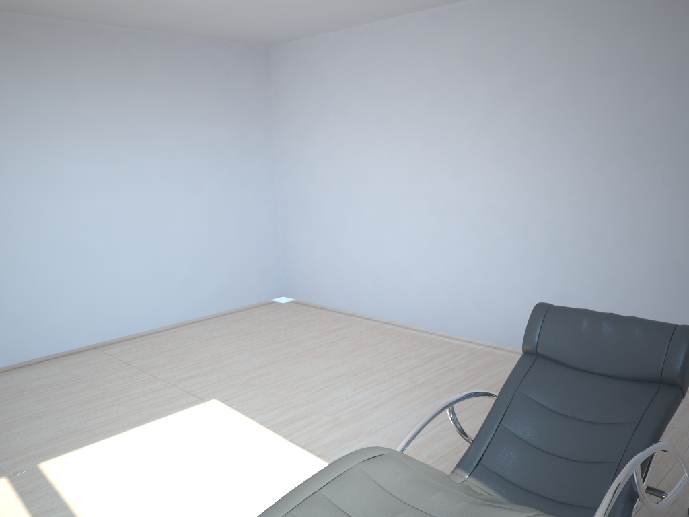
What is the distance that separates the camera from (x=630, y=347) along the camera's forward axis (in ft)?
8.64

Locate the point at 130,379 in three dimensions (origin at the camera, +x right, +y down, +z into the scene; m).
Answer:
(-1.72, 0.97, 4.79)

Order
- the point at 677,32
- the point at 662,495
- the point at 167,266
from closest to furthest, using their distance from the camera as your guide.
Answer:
the point at 662,495 < the point at 677,32 < the point at 167,266

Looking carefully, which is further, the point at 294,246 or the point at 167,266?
the point at 294,246

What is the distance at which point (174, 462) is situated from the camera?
3461 millimetres

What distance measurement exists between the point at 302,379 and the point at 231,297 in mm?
2279

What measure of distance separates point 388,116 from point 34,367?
3.89m

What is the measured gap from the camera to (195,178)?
620 cm

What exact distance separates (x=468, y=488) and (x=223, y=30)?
16.6ft

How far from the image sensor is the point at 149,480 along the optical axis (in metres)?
3.27

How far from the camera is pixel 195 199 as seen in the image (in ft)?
20.4

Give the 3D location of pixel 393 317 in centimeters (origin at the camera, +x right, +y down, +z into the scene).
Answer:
(50, 59, 602)

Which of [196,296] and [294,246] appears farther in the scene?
[294,246]

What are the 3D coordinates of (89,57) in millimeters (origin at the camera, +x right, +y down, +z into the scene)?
(-2276, -1790, 5318)

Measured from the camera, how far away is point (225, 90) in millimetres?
6363

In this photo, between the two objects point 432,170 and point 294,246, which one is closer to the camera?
point 432,170

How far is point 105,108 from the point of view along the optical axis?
5.47m

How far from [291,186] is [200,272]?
56.3 inches

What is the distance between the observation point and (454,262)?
5.41 metres

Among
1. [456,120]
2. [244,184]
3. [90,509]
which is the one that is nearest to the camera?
[90,509]

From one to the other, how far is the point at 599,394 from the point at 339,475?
133 cm

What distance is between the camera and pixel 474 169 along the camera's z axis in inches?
202

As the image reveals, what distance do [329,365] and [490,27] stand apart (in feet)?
10.00
